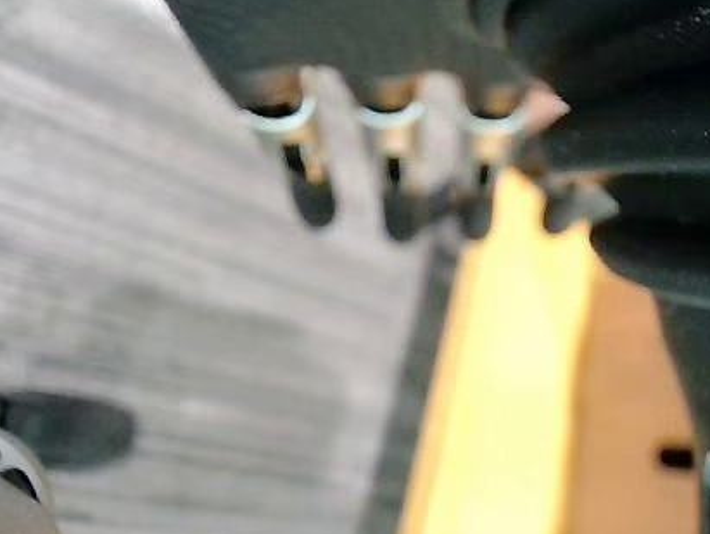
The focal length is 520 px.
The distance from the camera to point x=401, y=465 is 25 inches.
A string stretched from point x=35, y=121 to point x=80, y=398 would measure 10 inches.
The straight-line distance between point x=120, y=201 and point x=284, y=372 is 9 inches.
